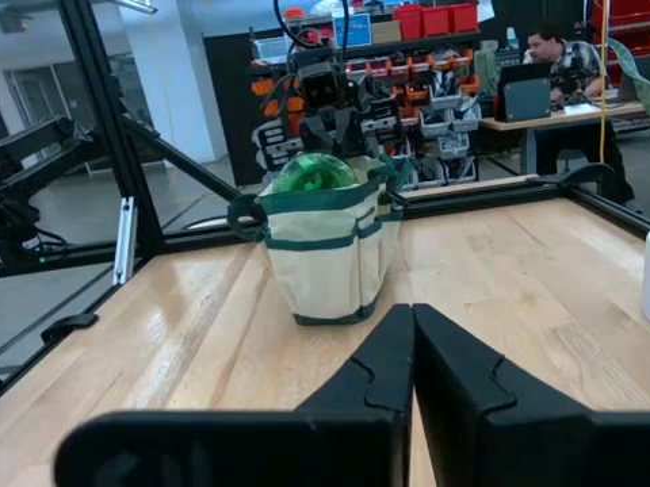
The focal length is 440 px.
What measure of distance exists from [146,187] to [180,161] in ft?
0.27

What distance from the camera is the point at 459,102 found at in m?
2.15

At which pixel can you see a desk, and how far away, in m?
[584,118], 2.054 m

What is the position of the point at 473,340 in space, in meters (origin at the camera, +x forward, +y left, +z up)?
(0.079, -0.028, -0.018)

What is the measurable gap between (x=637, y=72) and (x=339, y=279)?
12.26 inches

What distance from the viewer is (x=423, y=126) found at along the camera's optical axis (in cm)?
222.7

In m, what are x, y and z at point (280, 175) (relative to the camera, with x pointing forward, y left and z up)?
(0.452, 0.043, 0.070)

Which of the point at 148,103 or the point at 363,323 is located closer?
the point at 363,323

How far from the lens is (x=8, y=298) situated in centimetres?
319.3

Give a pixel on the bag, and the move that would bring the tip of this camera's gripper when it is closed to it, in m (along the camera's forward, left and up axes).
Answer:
[324,244], offset (0.312, 0.020, 0.019)

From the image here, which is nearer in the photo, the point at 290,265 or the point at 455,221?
the point at 290,265

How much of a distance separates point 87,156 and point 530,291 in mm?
828

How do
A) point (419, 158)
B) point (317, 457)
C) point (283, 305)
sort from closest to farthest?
point (317, 457) < point (283, 305) < point (419, 158)

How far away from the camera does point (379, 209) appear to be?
0.47 meters

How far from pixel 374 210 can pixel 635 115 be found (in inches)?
91.54

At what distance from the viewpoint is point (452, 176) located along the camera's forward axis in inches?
92.11

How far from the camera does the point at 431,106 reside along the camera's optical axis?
2192 mm

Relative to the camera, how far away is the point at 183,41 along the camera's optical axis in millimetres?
4903

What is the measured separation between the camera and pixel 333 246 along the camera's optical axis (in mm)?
419
